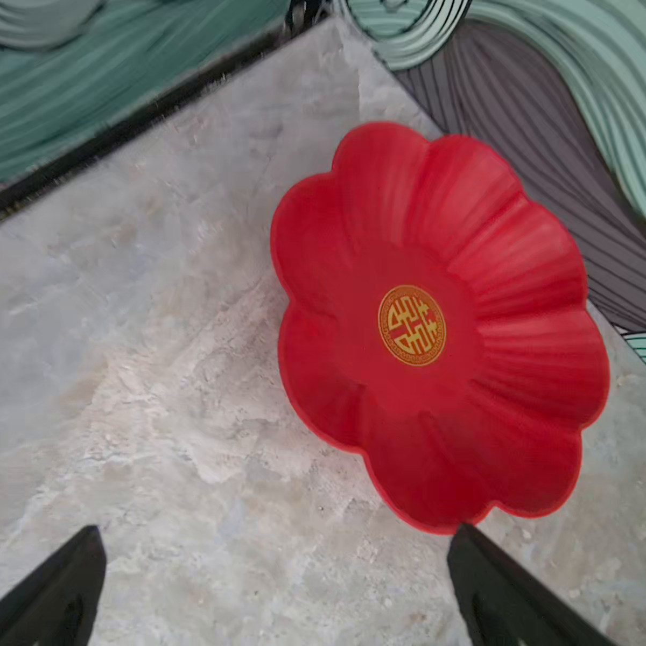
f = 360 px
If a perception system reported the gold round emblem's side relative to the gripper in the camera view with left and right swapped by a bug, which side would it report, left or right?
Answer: left
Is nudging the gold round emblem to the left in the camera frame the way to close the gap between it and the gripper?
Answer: yes
